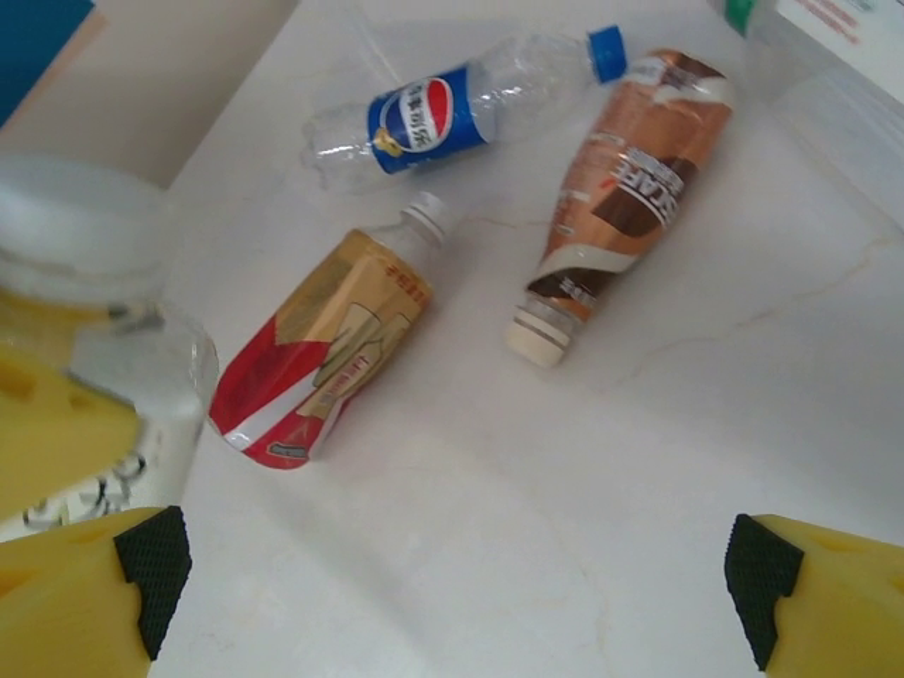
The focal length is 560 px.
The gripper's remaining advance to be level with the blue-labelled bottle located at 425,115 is 32 centimetres.
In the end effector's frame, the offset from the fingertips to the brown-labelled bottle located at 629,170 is 8 centimetres to the right, 3 centimetres up and 20 centimetres forward.
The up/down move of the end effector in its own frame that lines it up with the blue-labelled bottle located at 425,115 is 4 centimetres up.
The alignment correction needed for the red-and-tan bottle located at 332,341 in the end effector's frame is 7 centimetres to the left and 6 centimetres down.
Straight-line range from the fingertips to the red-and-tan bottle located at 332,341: 22 centimetres.
